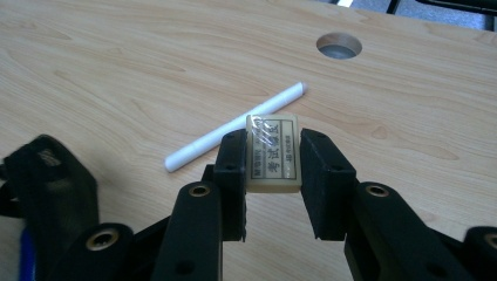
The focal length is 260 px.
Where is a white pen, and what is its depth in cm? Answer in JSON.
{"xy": [176, 160], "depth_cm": 19.9}
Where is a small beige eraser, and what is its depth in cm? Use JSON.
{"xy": [273, 176], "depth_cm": 8.8}
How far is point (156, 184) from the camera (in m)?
0.20
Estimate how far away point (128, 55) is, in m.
0.30
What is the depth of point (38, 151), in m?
0.15
